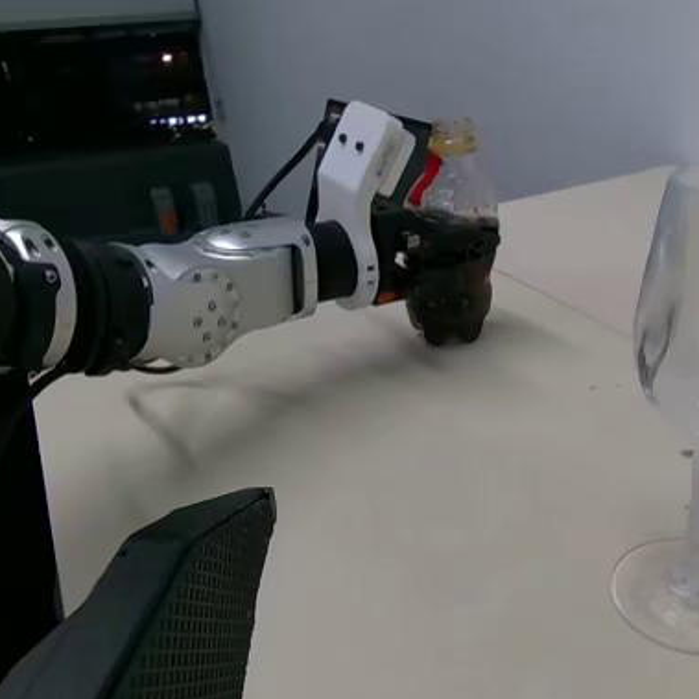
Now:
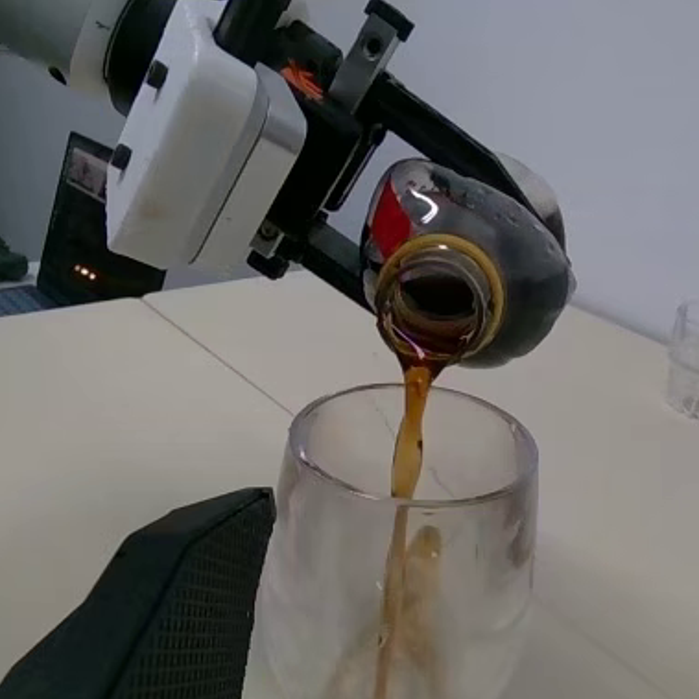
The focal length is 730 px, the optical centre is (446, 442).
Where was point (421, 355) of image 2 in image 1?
moved
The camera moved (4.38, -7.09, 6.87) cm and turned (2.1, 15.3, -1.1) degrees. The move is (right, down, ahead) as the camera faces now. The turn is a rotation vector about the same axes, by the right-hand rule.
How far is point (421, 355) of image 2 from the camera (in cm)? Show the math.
In image 1: it moved, so can't triangulate
Depth ≈ 16.3 cm
